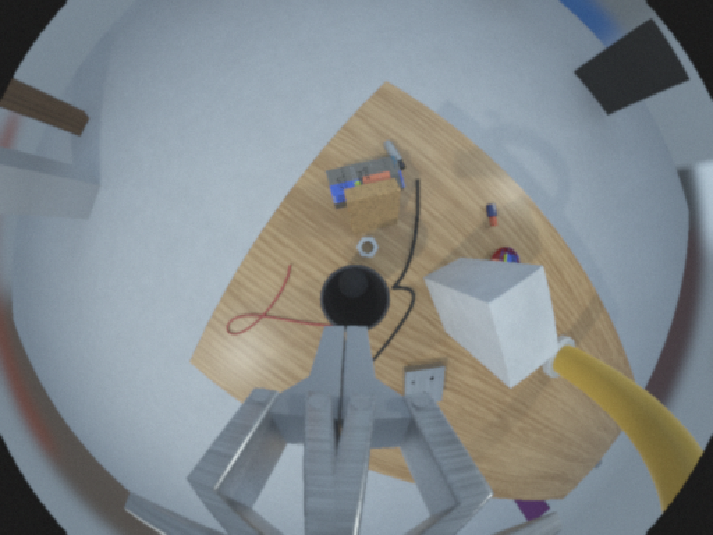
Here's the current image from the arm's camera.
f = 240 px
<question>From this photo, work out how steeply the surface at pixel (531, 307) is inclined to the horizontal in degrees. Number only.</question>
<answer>0</answer>
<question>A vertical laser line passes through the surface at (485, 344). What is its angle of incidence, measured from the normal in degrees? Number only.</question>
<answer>90</answer>
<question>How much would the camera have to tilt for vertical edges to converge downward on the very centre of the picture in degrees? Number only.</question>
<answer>5</answer>
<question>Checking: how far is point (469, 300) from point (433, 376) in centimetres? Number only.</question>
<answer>20</answer>
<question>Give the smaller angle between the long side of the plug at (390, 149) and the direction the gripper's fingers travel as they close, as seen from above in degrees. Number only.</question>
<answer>61</answer>
